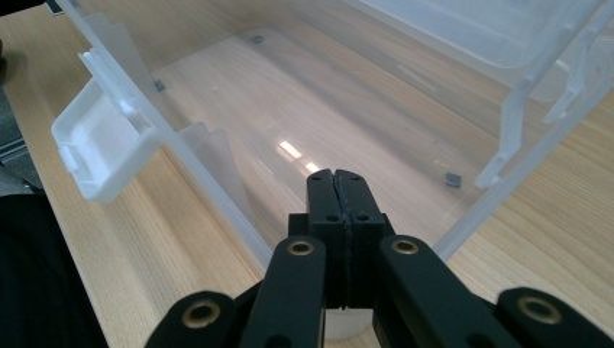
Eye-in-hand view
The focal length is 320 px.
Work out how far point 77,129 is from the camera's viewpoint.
About 0.179 m.

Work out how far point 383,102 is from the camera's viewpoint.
About 0.284 m.

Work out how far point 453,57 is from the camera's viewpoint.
About 0.323 m.

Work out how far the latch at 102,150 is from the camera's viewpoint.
About 0.167 m.

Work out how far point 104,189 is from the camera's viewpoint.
About 0.149 m.

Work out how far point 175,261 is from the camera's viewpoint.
About 0.200 m.

